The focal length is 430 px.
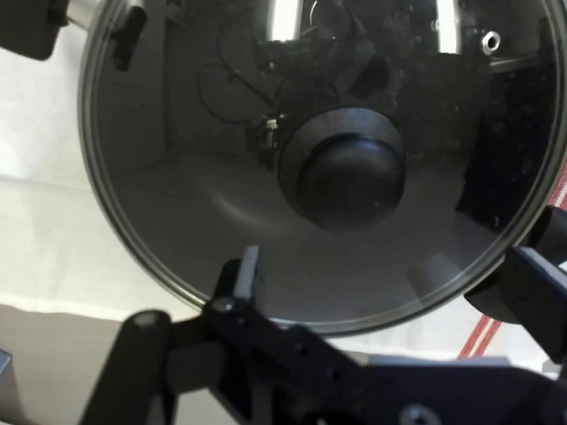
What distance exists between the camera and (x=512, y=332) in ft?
1.42

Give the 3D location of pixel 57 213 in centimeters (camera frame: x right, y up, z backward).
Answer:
(-18.2, -0.1, -35.8)

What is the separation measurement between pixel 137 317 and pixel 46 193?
29.1cm

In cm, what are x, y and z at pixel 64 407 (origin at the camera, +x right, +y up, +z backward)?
(-22.6, -20.2, -45.7)

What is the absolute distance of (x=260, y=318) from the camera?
4.31 inches

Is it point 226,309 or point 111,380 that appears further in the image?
point 226,309

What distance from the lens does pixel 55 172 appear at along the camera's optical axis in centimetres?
34.2

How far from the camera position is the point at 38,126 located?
1.071 feet

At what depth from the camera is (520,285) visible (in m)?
0.14

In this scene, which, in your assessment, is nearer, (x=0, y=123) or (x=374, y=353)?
(x=0, y=123)

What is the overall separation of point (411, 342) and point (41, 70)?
1.304ft

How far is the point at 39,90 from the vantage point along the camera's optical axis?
31.5 cm

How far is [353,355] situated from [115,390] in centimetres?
37.9

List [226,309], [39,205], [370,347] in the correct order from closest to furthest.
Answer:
[226,309] < [39,205] < [370,347]

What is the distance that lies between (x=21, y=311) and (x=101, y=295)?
0.07 m

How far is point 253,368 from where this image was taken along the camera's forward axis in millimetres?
97

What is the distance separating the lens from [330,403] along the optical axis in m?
0.08

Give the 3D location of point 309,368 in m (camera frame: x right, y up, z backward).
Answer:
(0.005, -0.031, -0.085)

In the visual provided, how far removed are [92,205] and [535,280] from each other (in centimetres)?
32.3

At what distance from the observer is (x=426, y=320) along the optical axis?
0.42 metres

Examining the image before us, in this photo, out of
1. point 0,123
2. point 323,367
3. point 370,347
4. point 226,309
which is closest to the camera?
point 323,367

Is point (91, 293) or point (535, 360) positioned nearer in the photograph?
point (91, 293)

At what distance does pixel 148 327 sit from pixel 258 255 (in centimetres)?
5.0
